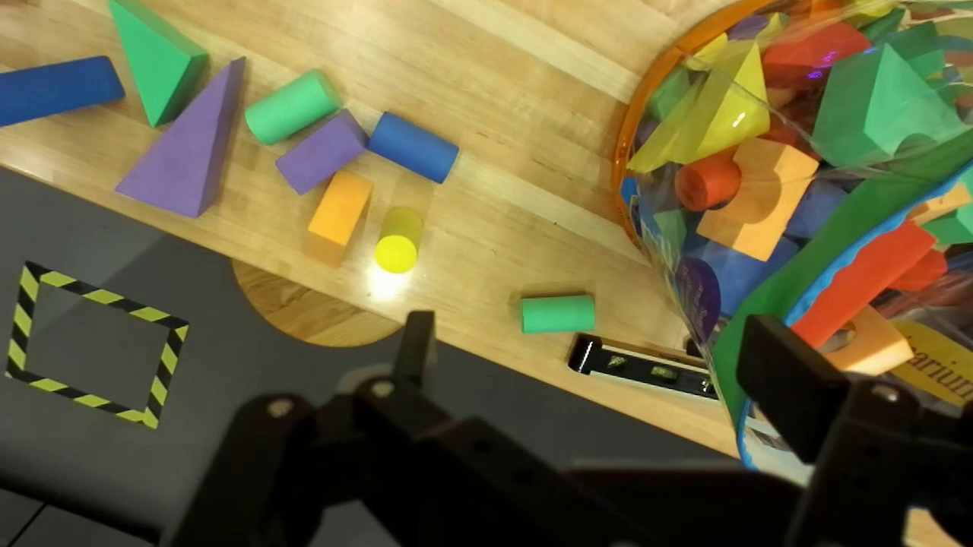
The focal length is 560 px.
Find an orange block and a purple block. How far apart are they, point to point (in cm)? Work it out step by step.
Orange block: pixel (346, 198), depth ≈ 52.2 cm
Purple block: pixel (332, 147), depth ≈ 49.1 cm
Difference across the image ≈ 4.2 cm
Depth difference = 52.2 - 49.1 = 3.1 cm
Total distance = sqrt(difference across the image^2 + depth difference^2) = sqrt(4.2^2 + 3.1^2) = 5.2 cm
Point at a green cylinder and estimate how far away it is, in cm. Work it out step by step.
Location: (305, 99)
Opposite edges: (252, 131), (331, 85)
Size in pixels = sqrt((331 - 252)^2 + (131 - 85)^2) = 91 px
Actual size ≈ 7.9 cm
Depth = focal length * actual size / size in pixels = 560 * 7.9 / 91 = 48.6 cm
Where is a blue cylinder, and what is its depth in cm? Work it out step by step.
Location: (404, 143)
Opposite edges: (375, 129), (451, 167)
Size in pixels = sqrt((451 - 375)^2 + (167 - 129)^2) = 85 px
Actual size ≈ 7.3 cm
Depth = focal length * actual size / size in pixels = 560 * 7.3 / 85 = 48.1 cm
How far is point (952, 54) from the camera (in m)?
0.43
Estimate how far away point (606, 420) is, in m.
1.88
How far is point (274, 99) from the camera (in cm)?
47.7
